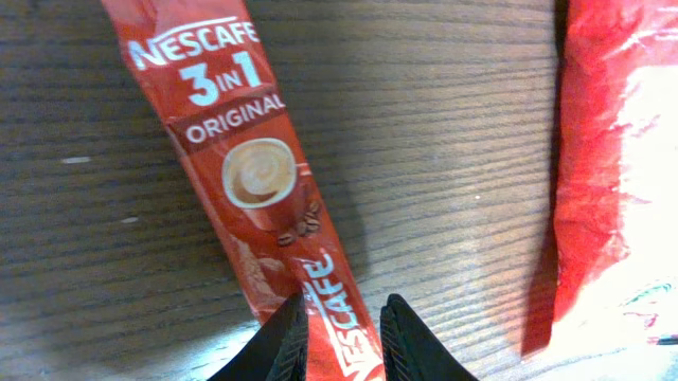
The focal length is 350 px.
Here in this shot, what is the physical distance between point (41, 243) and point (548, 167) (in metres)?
0.16

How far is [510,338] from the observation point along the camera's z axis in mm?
137

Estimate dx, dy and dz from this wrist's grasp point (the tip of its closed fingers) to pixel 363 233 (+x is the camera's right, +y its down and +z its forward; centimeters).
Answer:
(0.8, -2.1, 1.3)

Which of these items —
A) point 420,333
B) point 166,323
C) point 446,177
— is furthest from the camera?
point 446,177

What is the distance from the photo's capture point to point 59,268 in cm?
8.0

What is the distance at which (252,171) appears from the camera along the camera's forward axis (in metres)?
0.08

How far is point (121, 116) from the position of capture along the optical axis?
81 millimetres

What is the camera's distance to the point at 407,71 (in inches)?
4.20

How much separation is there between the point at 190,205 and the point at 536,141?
12.2cm

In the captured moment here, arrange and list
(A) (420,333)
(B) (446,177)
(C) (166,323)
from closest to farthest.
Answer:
(A) (420,333) < (C) (166,323) < (B) (446,177)

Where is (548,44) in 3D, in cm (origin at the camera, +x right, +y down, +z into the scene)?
(7.6, -5.4, 12.5)

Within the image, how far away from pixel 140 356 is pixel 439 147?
0.346 feet

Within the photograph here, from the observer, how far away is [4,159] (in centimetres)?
7.4

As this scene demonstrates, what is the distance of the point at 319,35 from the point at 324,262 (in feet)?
0.20

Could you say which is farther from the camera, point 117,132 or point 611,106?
point 611,106

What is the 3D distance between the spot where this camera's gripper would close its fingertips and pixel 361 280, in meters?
0.02

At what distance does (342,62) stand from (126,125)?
0.192ft

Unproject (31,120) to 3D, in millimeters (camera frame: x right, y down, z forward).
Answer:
(-69, -16, 75)

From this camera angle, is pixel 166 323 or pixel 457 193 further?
pixel 457 193

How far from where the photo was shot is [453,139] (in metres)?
0.12

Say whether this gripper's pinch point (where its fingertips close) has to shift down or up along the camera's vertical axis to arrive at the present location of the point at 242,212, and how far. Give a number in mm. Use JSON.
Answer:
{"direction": "up", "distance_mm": 29}

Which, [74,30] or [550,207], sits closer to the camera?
[74,30]

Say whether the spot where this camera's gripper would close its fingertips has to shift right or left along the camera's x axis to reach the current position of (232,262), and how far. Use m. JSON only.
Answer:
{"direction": "left", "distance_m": 0.027}

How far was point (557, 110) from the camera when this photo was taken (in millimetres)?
131

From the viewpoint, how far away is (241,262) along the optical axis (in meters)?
0.09

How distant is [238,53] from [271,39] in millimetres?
18

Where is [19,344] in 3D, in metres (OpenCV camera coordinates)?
(-0.075, 0.036, 0.079)
